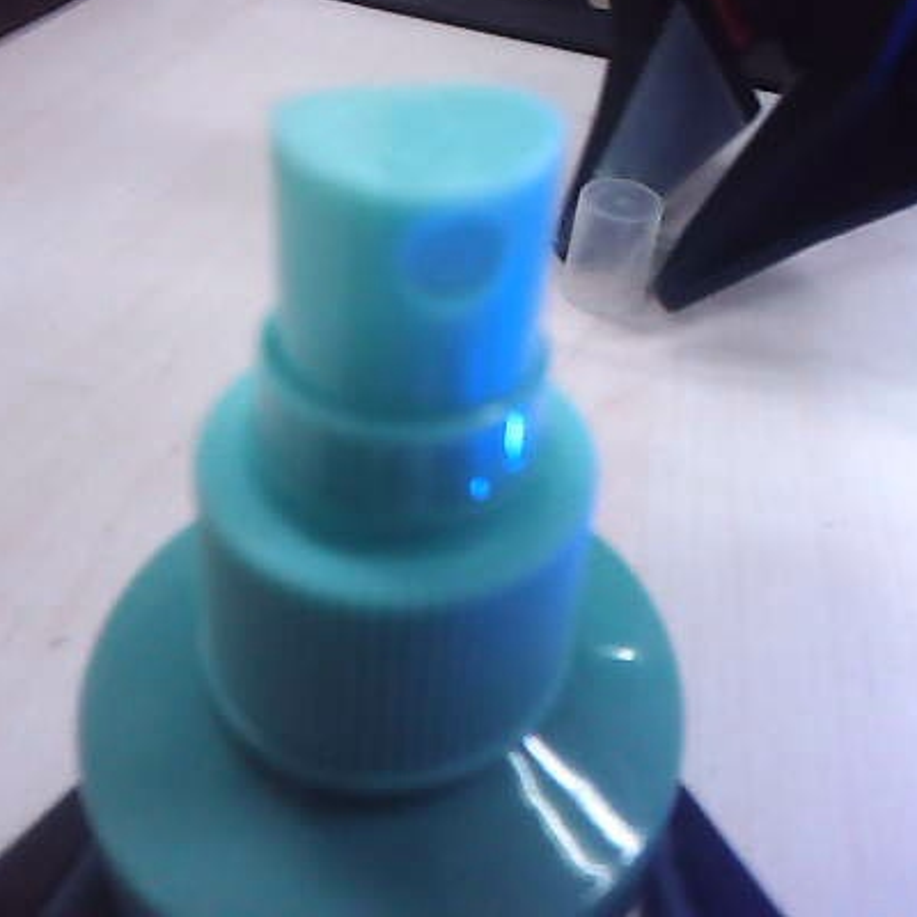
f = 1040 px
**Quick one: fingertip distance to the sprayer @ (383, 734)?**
3.1cm

